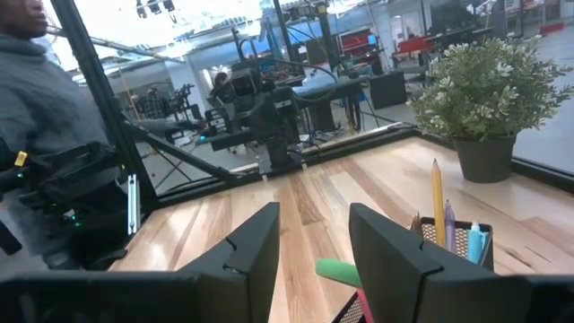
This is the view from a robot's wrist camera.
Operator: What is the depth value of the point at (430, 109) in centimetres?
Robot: 44.9 cm
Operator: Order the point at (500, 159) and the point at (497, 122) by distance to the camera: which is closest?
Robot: the point at (497, 122)
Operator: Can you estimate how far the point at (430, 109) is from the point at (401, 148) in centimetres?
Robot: 28.2 cm
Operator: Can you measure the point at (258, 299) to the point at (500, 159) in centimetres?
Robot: 51.3 cm
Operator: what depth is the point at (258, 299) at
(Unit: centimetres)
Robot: 6.8 cm
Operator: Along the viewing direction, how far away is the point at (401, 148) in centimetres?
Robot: 71.9 cm
